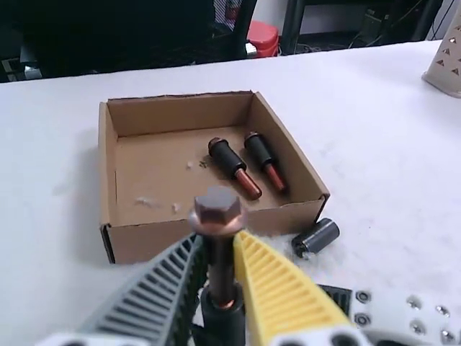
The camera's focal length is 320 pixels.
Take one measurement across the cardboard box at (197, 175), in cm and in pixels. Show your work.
Actual size ≈ 16.1 cm
Opposite edges: (100, 182), (313, 168)
Size in pixels = √((313 − 100)² + (182 − 168)²) = 213 px
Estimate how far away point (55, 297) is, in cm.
21.0
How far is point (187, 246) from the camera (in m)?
0.114
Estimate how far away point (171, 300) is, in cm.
8.9
